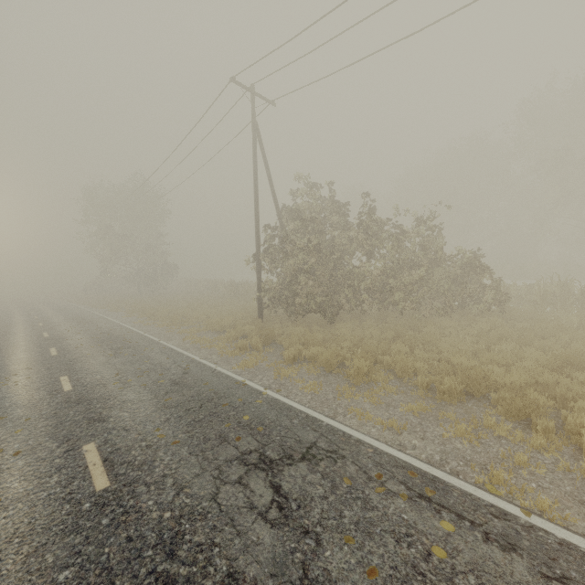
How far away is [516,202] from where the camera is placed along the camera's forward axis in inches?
1334

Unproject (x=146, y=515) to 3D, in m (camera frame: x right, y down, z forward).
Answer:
(-1.85, 2.83, 3.72)

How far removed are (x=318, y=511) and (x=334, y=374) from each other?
194 inches

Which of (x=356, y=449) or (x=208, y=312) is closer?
(x=356, y=449)

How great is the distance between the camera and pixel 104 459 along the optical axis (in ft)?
16.0

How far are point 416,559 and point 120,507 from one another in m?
3.65

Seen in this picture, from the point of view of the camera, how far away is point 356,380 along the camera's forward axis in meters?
7.61

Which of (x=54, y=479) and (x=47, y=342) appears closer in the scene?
(x=54, y=479)

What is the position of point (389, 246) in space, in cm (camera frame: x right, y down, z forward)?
(428, -203, 1286)

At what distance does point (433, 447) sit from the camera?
198 inches

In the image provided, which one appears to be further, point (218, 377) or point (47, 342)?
point (47, 342)

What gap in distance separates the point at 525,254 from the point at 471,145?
571 inches

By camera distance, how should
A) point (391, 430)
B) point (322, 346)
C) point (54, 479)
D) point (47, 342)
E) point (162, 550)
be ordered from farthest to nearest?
1. point (47, 342)
2. point (322, 346)
3. point (391, 430)
4. point (54, 479)
5. point (162, 550)

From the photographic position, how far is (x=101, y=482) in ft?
14.3

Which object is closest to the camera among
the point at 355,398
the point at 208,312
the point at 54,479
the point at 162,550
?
the point at 162,550

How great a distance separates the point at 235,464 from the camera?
4.57 metres

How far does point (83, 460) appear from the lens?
490 cm

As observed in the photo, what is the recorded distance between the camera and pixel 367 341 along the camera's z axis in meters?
11.1

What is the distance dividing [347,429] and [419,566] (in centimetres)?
257

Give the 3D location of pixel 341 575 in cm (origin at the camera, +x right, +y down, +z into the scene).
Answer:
(48, 278, 287)

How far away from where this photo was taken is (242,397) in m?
7.00
